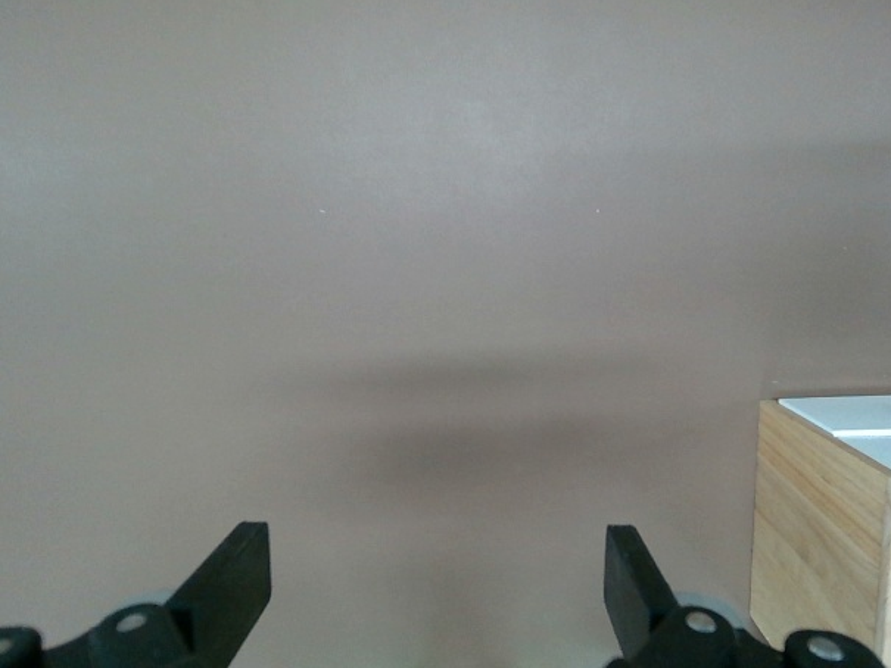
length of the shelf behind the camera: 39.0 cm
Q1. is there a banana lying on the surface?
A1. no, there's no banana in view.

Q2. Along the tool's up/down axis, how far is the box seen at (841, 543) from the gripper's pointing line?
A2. Target offset 142mm down.

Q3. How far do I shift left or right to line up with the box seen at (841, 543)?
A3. For the box seen at (841, 543): 303mm to the right.

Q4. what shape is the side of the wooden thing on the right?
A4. flat and four-sided

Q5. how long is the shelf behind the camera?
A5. 39.0 cm

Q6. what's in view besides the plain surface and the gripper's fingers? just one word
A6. box

